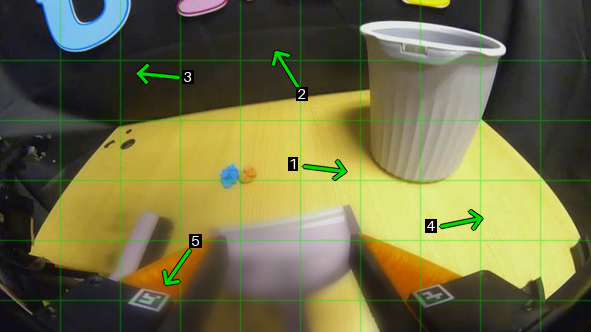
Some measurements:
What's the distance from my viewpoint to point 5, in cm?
~8.8 centimeters

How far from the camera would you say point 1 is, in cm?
~44.0 centimeters

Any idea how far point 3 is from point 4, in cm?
~81.0 centimeters

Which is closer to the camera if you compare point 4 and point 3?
point 4

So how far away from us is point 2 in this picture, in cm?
~49.6 centimeters

